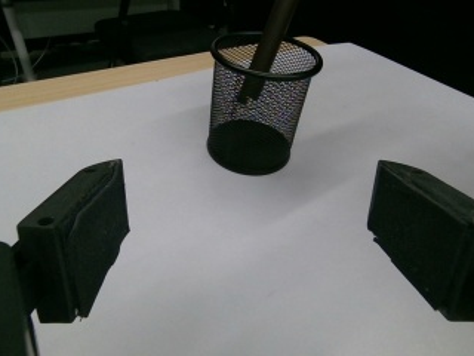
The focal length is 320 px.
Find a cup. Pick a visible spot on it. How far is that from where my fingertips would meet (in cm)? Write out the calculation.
Where the fingertips would meet: at (256, 183), depth ≈ 11.2 cm
Cup: at (256, 100), depth ≈ 24.7 cm
Ahead = object depth - fingertip depth = 24.7 - 11.2 = 13.5 cm
Right of the fingertips ≈ 1.2 cm
Down from the fingertips ≈ -6.2 cm
Total distance = sqrt(ahead^2 + right^2 + down^2) = sqrt(13.5^2 + 1.2^2 + (-6.2)^2) = 14.9 cm
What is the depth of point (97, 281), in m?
0.081
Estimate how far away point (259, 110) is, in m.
0.253
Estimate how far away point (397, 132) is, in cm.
37.8
